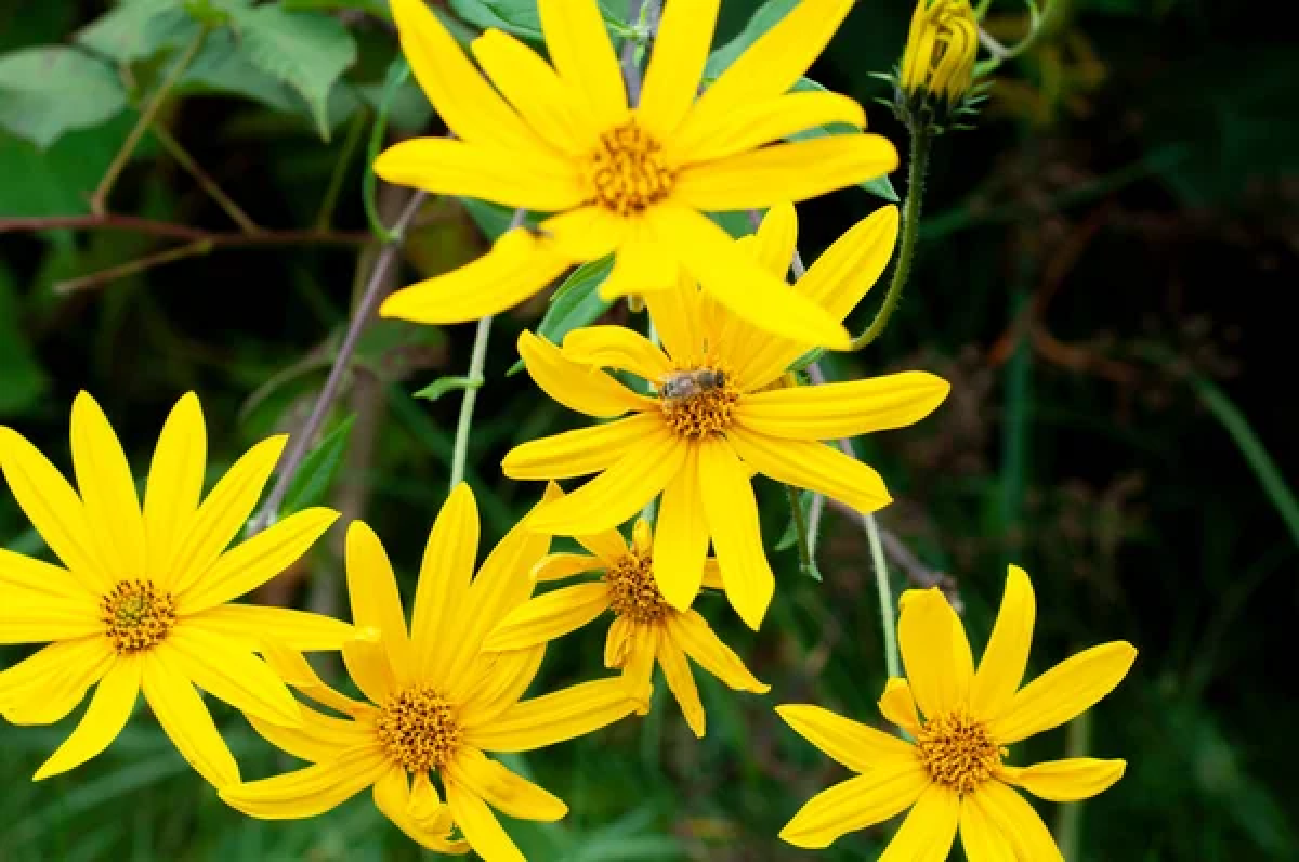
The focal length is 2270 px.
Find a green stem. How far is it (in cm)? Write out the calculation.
Position in the image: (906, 239)
Edge pixels: (862, 347), (927, 131)
Apparent size = √((927 - 862)² + (347 - 131)²) = 226 px
Actual size ≈ 3.8 cm
Distance from the camera = focal length · actual size / apparent size = 2270 · 3.8 / 226 = 38.2 cm
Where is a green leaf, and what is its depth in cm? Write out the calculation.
Position in the image: (574, 304)
Edge pixels: (507, 375), (611, 258)
Apparent size = √((611 - 507)² + (375 - 258)²) = 157 px
Actual size ≈ 2.9 cm
Distance from the camera = focal length · actual size / apparent size = 2270 · 2.9 / 157 = 41.9 cm
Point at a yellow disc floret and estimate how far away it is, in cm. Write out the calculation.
Position in the image: (628, 170)
Edge pixels: (620, 126), (635, 213)
Apparent size = √((635 - 620)² + (213 - 126)²) = 88 px
Actual size ≈ 1.5 cm
Distance from the camera = focal length · actual size / apparent size = 2270 · 1.5 / 88 = 38.7 cm
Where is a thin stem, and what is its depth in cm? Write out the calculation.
Position in the image: (338, 369)
Edge pixels: (260, 529), (421, 191)
Apparent size = √((421 - 260)² + (529 - 191)²) = 374 px
Actual size ≈ 8.2 cm
Distance from the camera = focal length · actual size / apparent size = 2270 · 8.2 / 374 = 49.8 cm
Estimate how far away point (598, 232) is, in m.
0.373
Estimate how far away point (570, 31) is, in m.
0.384
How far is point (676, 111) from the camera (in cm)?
38.8
